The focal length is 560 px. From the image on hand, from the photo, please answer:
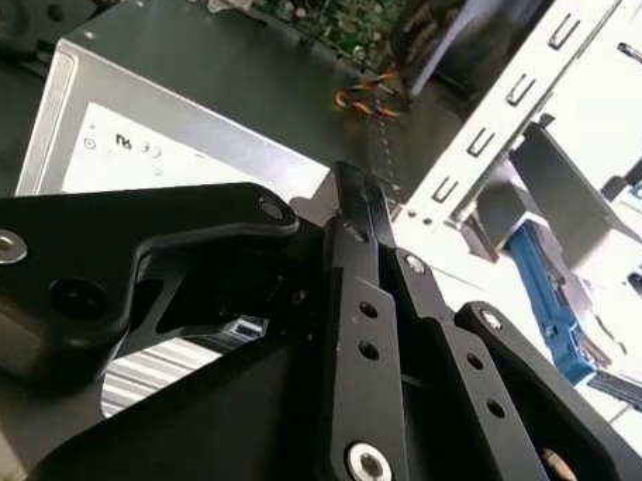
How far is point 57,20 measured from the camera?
336 millimetres

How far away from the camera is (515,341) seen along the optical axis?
4.36 inches

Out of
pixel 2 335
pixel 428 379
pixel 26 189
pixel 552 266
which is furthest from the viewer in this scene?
pixel 552 266

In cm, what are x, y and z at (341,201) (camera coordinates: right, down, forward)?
(0.5, -1.0, 13.5)

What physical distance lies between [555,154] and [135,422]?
1.038 ft

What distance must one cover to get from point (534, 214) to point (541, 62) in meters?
0.197

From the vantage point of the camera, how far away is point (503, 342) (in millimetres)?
108

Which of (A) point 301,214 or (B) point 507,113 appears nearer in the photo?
(A) point 301,214

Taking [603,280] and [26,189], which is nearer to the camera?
[26,189]

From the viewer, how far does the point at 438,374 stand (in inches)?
3.58

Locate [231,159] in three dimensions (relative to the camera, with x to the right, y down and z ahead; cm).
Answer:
(-3.5, -3.2, 21.7)

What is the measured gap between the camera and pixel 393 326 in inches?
3.63

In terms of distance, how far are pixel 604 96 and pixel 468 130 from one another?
0.212 m

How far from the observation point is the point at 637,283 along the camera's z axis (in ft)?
1.281

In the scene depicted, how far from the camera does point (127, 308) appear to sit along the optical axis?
0.241ft

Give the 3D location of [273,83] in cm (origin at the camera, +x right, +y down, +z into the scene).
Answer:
(-2.2, -7.5, 26.1)

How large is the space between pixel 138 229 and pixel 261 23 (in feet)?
0.895

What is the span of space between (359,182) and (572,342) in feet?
0.628

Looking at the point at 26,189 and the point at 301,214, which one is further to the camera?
the point at 26,189

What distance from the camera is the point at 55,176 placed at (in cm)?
22.4

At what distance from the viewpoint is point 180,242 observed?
9.1cm

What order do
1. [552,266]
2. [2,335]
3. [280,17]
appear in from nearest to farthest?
[2,335] < [280,17] < [552,266]

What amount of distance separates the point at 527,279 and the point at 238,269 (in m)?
0.277
